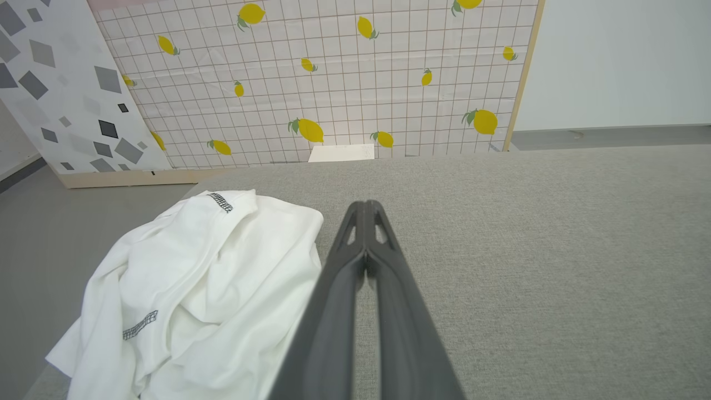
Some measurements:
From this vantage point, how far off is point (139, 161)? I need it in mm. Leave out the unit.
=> 1029
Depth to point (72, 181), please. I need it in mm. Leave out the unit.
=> 1099
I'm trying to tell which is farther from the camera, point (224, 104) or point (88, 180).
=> point (88, 180)
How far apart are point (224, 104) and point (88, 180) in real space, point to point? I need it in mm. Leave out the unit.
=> 760
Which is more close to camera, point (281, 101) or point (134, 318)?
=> point (134, 318)
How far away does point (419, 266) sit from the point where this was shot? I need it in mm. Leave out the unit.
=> 260
